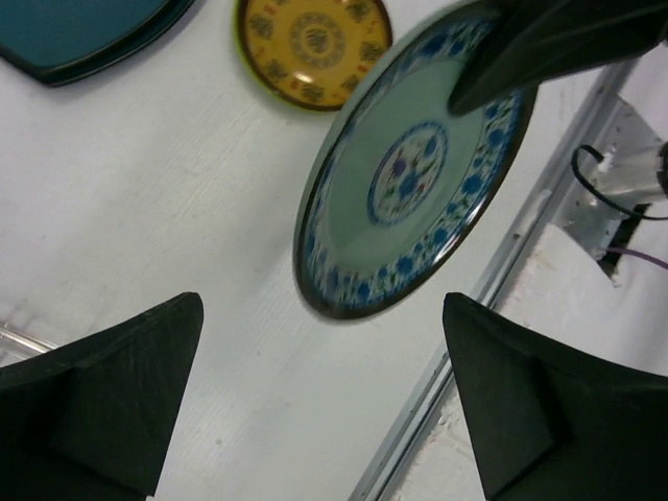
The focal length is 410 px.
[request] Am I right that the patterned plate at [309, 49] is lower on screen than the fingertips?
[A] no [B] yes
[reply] [A] no
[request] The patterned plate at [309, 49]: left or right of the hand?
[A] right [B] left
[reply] [B] left
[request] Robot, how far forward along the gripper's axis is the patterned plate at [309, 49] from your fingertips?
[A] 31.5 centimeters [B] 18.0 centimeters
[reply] [A] 31.5 centimeters
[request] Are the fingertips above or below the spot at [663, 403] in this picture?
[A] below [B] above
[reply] [B] above
